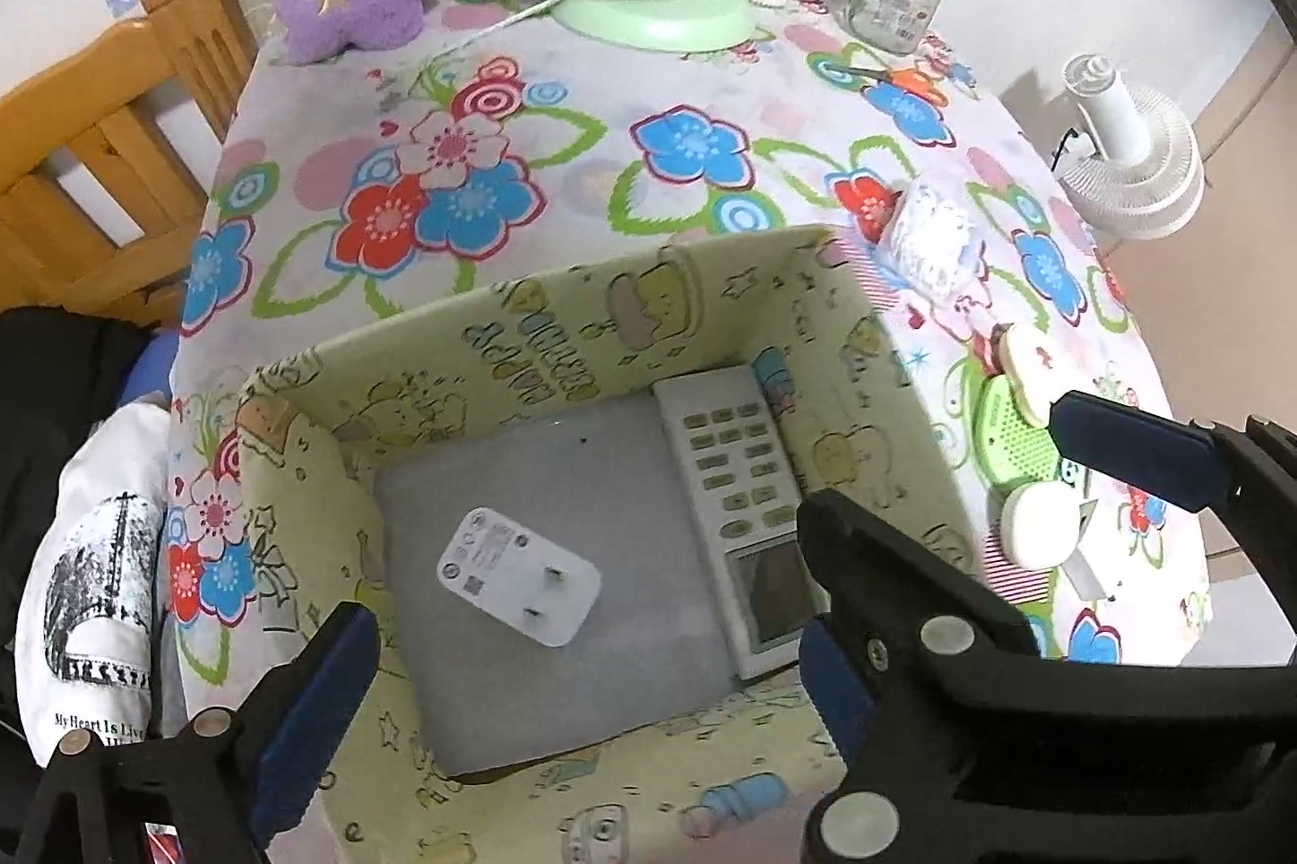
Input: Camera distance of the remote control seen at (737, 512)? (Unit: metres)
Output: That's 0.203 m.
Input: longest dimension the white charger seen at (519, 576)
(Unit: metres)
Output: I'd say 0.047 m.
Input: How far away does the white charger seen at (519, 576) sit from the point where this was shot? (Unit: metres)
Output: Roughly 0.160 m.
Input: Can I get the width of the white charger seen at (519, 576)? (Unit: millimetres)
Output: Around 29 mm, I'd say.
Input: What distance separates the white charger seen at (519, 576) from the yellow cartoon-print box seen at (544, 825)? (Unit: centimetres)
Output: That's roughly 7.3 cm.
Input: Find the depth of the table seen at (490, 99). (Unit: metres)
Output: Looks like 0.306 m.
